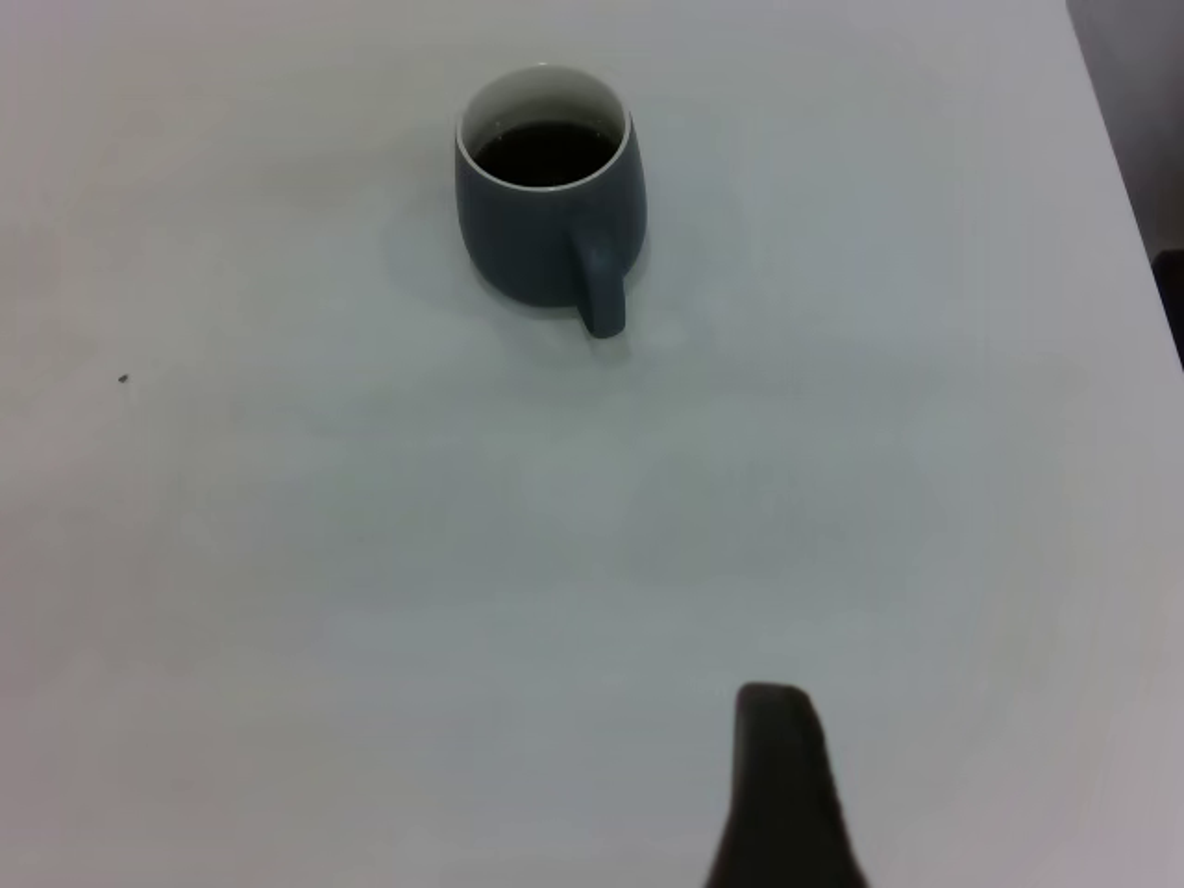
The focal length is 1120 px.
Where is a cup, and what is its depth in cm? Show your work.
Location: (552, 241)
Edge pixels: (551, 65), (551, 306)
Size in the image = 306 - 65 = 241 px
Real size ≈ 12.2 cm
Distance = focal length · real size / size in the image = 1120 · 12.2 / 241 = 56.7 cm
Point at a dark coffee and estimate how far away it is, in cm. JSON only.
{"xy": [537, 156], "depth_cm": 58.1}
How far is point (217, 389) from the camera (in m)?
0.562
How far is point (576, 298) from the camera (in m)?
0.564
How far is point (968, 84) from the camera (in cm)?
66.8
